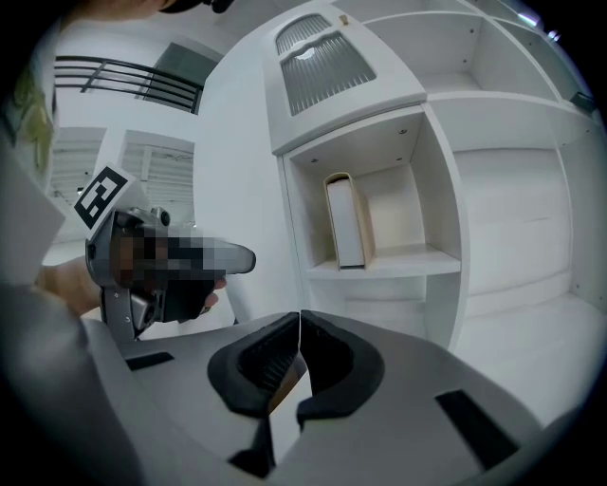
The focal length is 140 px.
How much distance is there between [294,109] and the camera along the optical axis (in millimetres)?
230

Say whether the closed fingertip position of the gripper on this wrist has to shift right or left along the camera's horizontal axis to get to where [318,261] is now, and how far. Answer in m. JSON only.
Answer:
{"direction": "right", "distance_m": 0.038}

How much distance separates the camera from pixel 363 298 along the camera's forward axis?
0.443 m

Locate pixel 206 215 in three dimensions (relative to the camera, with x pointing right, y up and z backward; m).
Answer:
(-0.794, 0.204, -1.031)

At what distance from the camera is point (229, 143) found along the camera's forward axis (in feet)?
2.596

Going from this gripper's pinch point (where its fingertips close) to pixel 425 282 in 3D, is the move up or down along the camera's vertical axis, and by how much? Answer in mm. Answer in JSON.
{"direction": "down", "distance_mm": 68}

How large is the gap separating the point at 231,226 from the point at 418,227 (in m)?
0.907

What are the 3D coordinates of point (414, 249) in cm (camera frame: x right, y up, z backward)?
(26.0, -1.9, -28.5)

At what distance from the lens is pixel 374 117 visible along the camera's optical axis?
6.81 inches

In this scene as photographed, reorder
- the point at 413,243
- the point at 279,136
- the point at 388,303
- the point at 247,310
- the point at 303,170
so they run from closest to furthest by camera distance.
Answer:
the point at 279,136 → the point at 303,170 → the point at 413,243 → the point at 388,303 → the point at 247,310

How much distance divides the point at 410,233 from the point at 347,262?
261mm

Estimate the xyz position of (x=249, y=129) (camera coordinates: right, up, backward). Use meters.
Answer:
(-0.311, 0.645, -0.679)

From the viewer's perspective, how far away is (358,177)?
15.96 inches

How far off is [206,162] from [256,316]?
1271 mm

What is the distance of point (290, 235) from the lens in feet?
0.928

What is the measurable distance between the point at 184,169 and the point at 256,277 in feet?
6.444

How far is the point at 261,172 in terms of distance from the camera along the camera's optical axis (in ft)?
2.152

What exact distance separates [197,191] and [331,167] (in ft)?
4.401

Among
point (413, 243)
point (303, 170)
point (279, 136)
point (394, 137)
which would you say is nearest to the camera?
point (394, 137)

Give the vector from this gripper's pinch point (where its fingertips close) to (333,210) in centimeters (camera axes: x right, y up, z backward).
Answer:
(5.7, 10.5, -13.0)

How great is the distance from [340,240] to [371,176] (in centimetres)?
28.5

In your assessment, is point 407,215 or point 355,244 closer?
point 355,244

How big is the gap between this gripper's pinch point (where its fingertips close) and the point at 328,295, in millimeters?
253

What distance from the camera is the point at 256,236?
0.711 meters

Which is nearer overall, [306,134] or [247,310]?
[306,134]

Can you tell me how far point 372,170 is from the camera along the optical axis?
1.207 feet
